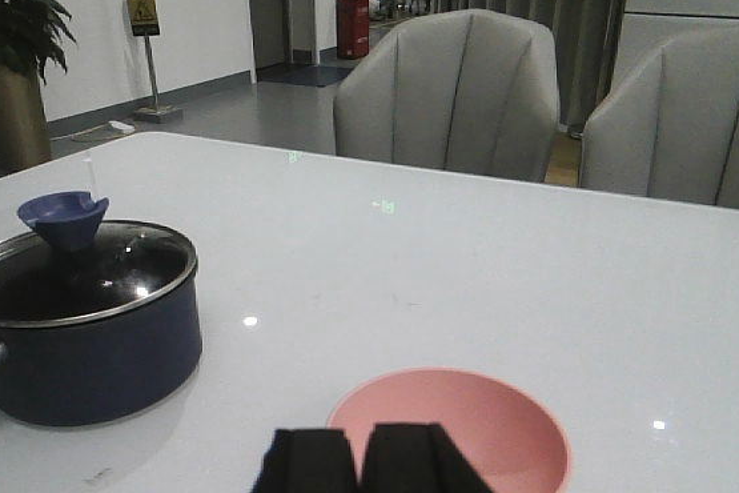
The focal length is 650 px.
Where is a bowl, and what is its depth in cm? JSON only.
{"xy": [505, 435], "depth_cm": 40.4}
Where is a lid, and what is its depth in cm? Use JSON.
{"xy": [23, 281], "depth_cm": 44.9}
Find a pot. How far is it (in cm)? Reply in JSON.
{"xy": [76, 308], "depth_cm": 43.0}
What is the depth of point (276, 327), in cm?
58.3
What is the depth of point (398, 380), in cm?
42.1
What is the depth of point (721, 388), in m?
0.504
